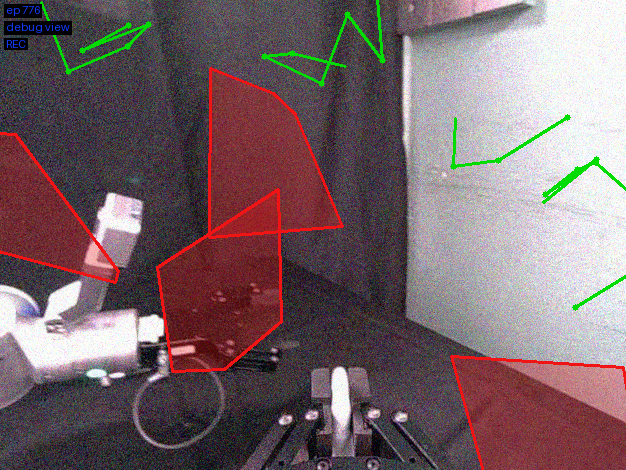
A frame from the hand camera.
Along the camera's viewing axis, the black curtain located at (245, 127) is eight hundred thirteen millimetres out.
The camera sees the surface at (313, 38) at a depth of eight hundred two millimetres.
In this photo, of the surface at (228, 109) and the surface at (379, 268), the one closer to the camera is the surface at (228, 109).
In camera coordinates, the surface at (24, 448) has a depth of four hundred ten millimetres.
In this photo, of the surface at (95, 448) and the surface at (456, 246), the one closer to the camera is the surface at (95, 448).
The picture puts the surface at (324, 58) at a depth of eight hundred twenty-two millimetres.
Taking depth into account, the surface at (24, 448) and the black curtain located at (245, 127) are six hundred thirty millimetres apart.
